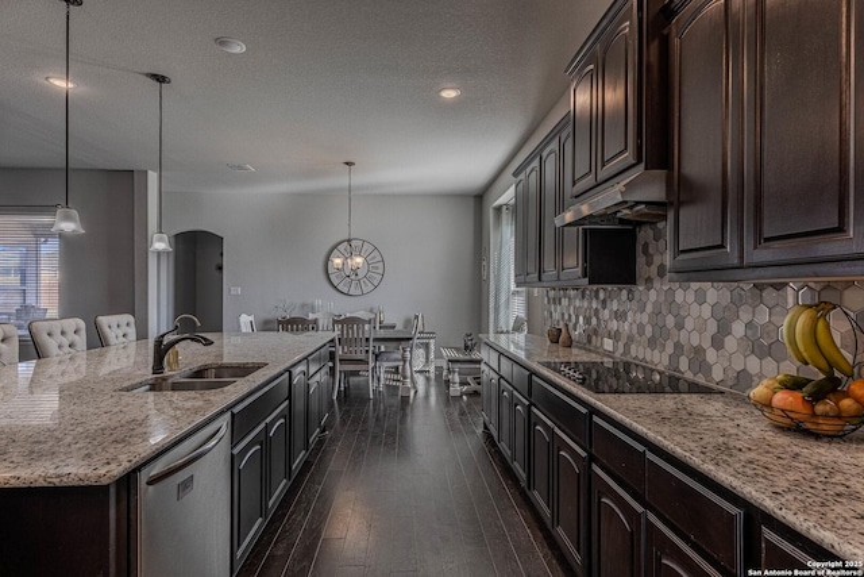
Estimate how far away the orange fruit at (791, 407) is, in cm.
127.0
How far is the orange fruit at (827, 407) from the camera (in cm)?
122.2
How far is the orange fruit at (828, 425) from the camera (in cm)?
122.8
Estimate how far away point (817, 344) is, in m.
1.308
